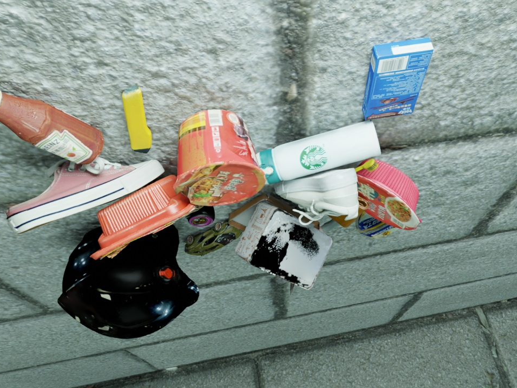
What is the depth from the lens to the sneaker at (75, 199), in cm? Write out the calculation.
Edge pixels: (6, 215), (159, 161)
True size across the view ≈ 25.3 cm
Size in the image = sqrt((159 - 6)^2 + (215 - 161)^2) = 162 px
Focal length ≈ 490 px
Distance from the camera = focal length * true size / size in the image = 490 * 25.3 / 162 = 76.5 cm
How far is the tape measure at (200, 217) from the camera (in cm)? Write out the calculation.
Edge pixels: (188, 222), (214, 208)
True size across the view ≈ 6.0 cm
Size in the image = sqrt((214 - 188)^2 + (222 - 208)^2) = 30 px
Distance from the camera = focal length * true size / size in the image = 490 * 6.0 / 30 = 98.0 cm
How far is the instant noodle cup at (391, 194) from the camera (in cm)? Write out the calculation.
Edge pixels: (388, 163), (388, 225)
True size across the view ≈ 12.3 cm
Size in the image = 225 - 163 = 62 px
Distance from the camera = focal length * true size / size in the image = 490 * 12.3 / 62 = 97.2 cm
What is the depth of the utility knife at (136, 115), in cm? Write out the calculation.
Edge pixels: (130, 86), (144, 153)
True size across the view ≈ 10.1 cm
Size in the image = sqrt((144 - 130)^2 + (153 - 86)^2) = 68 px
Distance from the camera = focal length * true size / size in the image = 490 * 10.1 / 68 = 72.8 cm
